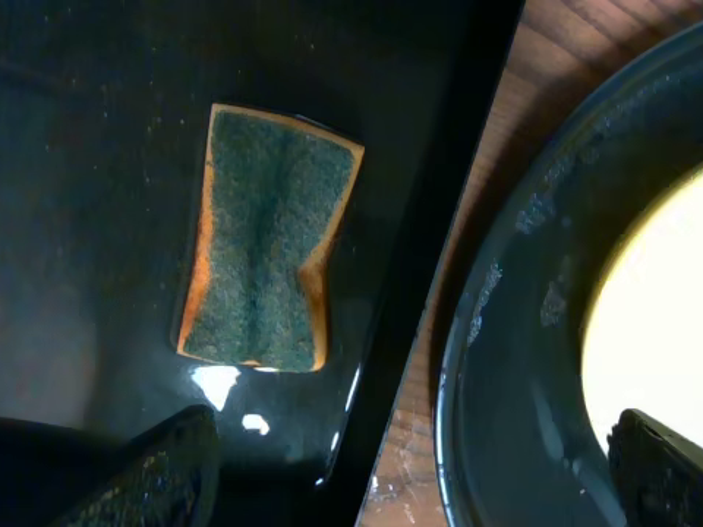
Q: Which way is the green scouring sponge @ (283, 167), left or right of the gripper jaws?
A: Should be left.
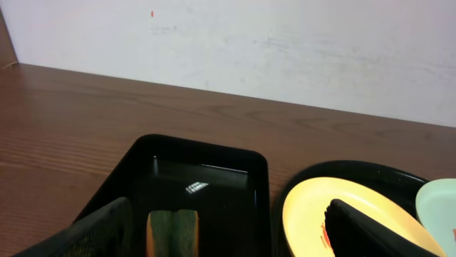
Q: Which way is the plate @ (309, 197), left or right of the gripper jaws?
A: Should be right.
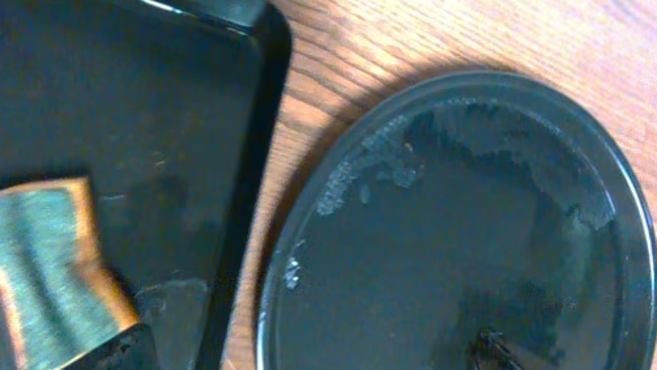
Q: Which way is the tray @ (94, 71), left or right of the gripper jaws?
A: Should be left.
